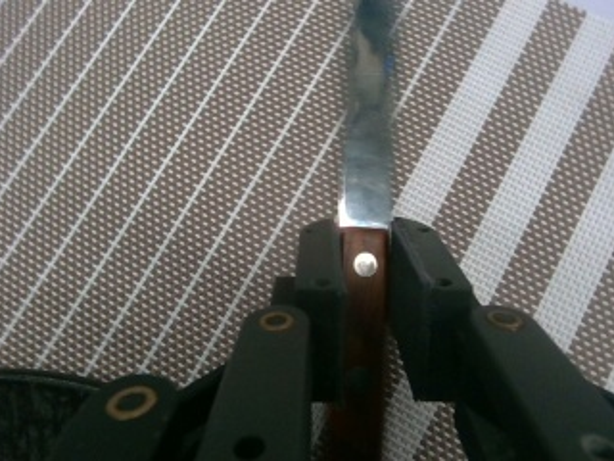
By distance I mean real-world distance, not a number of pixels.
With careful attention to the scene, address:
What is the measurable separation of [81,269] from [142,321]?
0.023 metres

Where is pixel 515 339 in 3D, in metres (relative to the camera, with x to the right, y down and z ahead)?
(0.032, 0.017, 0.062)

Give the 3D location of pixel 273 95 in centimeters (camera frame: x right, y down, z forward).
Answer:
(-1.0, -3.9, 12.2)

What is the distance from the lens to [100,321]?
0.374 ft

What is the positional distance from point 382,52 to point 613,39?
73 mm

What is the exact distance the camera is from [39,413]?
9.0 centimetres

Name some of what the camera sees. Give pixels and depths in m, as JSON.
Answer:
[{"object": "knife", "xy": [371, 145], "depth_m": 0.094}, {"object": "striped placemat", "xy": [114, 173], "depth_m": 0.121}]

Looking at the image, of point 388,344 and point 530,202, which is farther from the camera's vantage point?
point 530,202

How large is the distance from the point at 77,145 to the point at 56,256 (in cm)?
3.3

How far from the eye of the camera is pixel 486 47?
0.119m

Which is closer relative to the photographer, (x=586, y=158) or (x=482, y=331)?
(x=482, y=331)

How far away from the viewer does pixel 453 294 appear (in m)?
0.069

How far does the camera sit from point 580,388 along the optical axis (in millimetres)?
52

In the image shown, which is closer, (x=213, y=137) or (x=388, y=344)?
(x=388, y=344)

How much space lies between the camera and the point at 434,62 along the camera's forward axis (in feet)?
0.392

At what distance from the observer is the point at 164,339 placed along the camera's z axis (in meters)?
0.112

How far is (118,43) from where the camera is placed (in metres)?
0.129

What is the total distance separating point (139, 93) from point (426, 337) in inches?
4.20
